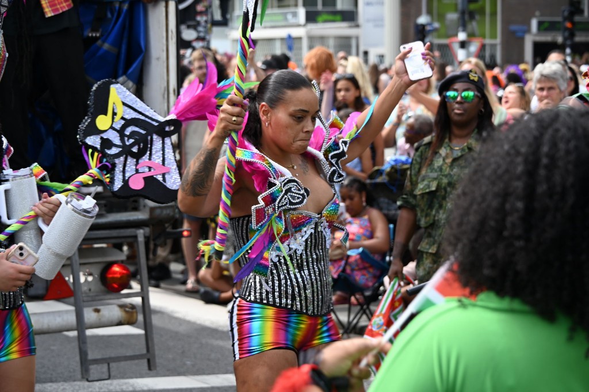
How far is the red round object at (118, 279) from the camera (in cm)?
841.3
